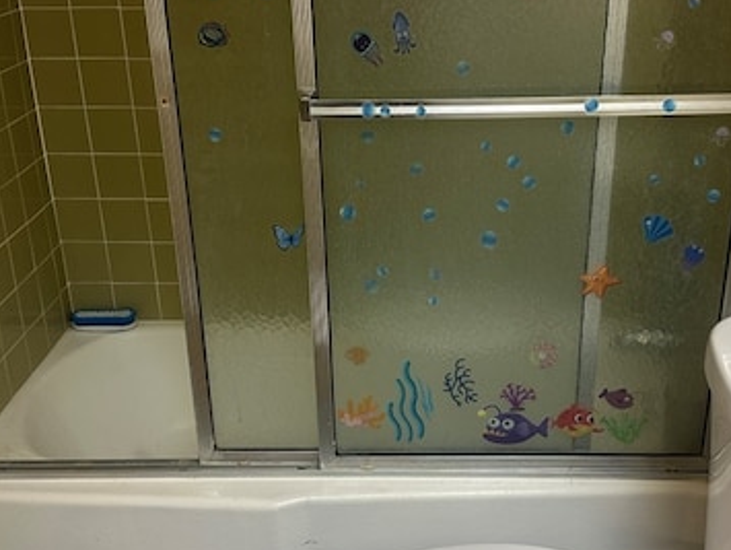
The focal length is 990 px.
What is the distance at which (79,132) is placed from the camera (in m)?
2.42

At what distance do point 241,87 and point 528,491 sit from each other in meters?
0.88

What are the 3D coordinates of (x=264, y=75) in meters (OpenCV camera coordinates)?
(-0.16, -0.32, 1.60)

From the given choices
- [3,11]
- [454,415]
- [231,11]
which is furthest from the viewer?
[3,11]

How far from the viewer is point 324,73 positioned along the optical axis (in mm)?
1588

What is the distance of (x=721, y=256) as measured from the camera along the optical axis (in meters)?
1.70

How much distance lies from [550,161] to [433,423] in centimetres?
54

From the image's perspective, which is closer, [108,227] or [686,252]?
[686,252]

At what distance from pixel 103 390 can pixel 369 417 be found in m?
0.88

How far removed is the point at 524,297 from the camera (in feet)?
5.71

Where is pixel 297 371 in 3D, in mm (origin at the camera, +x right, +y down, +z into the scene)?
(-125, 179, 1832)

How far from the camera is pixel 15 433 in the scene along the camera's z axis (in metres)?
2.09

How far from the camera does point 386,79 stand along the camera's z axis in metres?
1.59

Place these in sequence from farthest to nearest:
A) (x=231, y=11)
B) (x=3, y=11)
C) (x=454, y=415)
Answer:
(x=3, y=11), (x=454, y=415), (x=231, y=11)

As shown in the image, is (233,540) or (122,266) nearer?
(233,540)

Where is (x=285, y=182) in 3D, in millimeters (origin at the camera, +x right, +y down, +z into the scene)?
(-134, -156, 1670)

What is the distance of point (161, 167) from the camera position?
244 cm

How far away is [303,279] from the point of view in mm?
1744

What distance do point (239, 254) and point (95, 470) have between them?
0.53 metres

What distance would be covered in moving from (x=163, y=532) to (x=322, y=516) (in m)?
0.30

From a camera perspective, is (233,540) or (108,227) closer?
(233,540)

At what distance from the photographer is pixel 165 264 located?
2531mm

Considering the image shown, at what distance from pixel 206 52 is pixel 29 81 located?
949 mm
